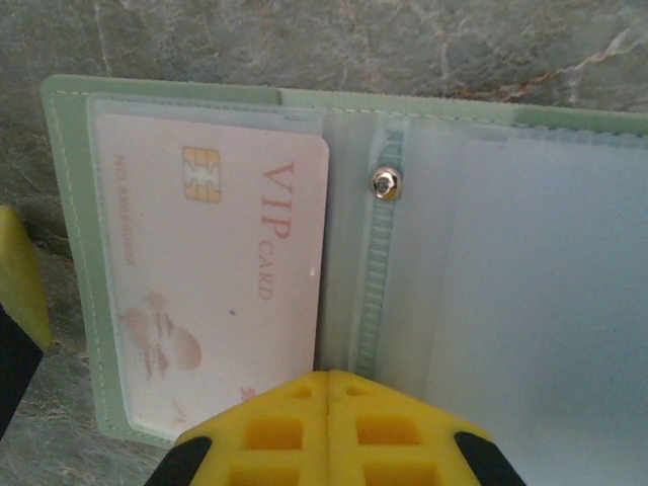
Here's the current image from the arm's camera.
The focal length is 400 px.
Question: What's the camera's distance to pixel column 277, row 252, in cm? No need to be exact.
Answer: 9 cm

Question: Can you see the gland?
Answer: no

Question: How much distance separates the camera from the card holder at column 486, row 304, in cm? No need to be exact. It may not be in the frame, in which case answer 'null'.
Answer: 8 cm

